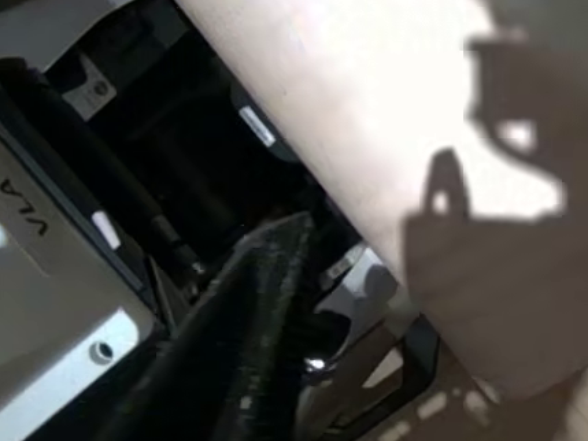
depth order pixel (89, 148) vs pixel (558, 141) - farther: pixel (89, 148)
pixel (270, 86) range from camera (inches): 12.5
camera-to-pixel (3, 288) distance (inches): 15.6
pixel (479, 119) z distance from camera (inches): 11.6
farther target (pixel (78, 362), pixel (459, 303)): pixel (78, 362)
distance between pixel (3, 288) and pixel (459, 303) (inches): 7.7
